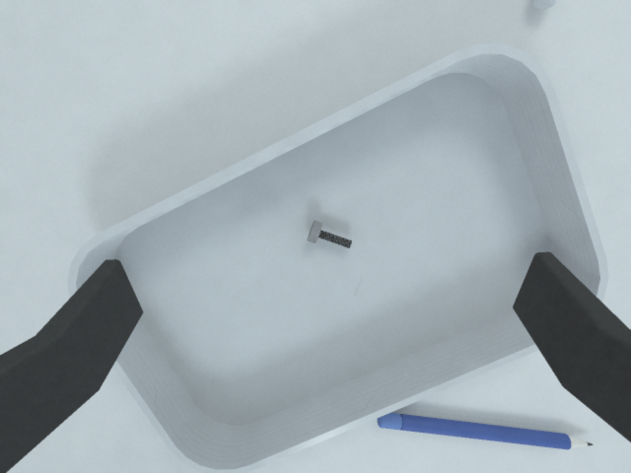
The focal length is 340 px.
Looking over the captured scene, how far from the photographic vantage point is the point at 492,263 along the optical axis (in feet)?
0.660

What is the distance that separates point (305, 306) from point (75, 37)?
7.35 inches

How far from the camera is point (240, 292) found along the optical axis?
203mm

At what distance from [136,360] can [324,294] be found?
0.110m

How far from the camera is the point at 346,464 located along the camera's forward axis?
0.235 metres

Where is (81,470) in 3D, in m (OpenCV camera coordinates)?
(-0.158, 0.158, 0.233)

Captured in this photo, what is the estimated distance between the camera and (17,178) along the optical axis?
0.190 m

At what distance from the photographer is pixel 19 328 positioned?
21.0 centimetres

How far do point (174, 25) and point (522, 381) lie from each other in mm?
291

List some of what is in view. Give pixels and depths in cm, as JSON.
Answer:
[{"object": "pen", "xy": [479, 431], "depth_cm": 22.0}, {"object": "tray", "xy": [372, 312], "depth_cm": 20.7}, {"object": "bolt", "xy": [326, 236], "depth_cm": 18.8}]

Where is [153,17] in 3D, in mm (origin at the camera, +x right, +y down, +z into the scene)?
(-82, -110, 173)

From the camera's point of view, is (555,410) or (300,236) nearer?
(300,236)

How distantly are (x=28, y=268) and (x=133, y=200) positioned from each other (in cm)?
7.7

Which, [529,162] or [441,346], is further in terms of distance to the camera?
[441,346]

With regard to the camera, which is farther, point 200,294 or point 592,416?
point 592,416

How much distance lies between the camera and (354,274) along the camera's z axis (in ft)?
0.661

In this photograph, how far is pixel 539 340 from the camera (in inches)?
3.25

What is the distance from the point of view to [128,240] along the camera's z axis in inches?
7.69
